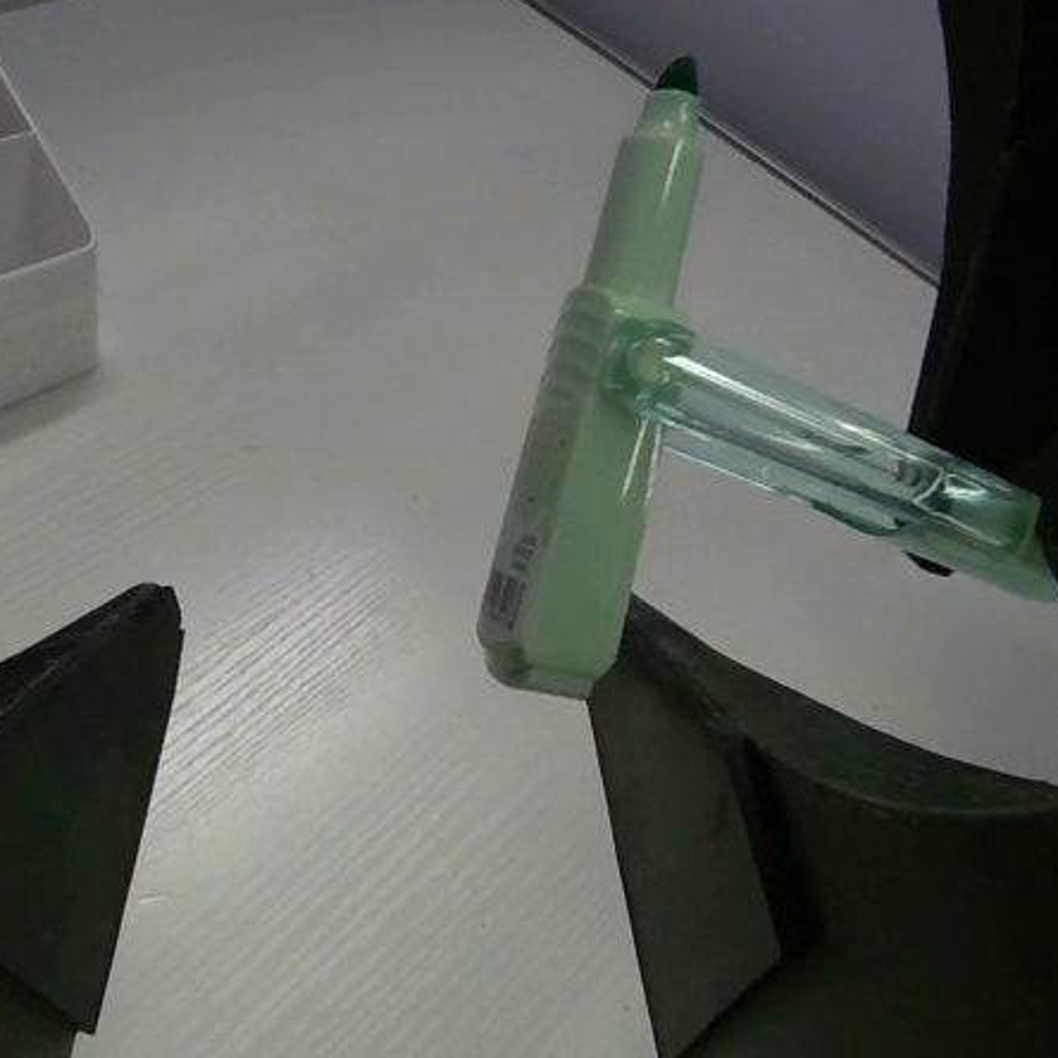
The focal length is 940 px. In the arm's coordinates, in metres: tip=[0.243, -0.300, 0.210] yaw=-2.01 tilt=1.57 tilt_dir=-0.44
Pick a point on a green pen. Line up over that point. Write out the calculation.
Green pen: pixel (635, 384)
Where the gripper would land: (284, 924)
Gap right in the picture ≈ 0.020 m
Gap up in the picture ≈ -0.006 m, after correcting for the viewing angle (in raw pixels, the point is above the landing spot)
Picture right, in the arm's axes = (cos(yaw), sin(yaw)) = (cos(-2.01), sin(-2.01)) = (-0.425, -0.905)
Picture up, in the arm's axes = (-sin(yaw), cos(yaw)) = (0.905, -0.425)
Move = gap right × picture right + gap up × picture up = 0.020 × (-0.425, -0.905) + (-0.006) × (0.905, -0.425) = (-0.014, -0.016) m
Goal = tip + move = (0.243, -0.300) + (-0.014, -0.016) = (0.229, -0.316) m
Length of the move = √((-0.014)² + (-0.016)²) = 0.021 m
Lined up before the move (within 0.02 m)? 0.021 ≥ 0.02, so no
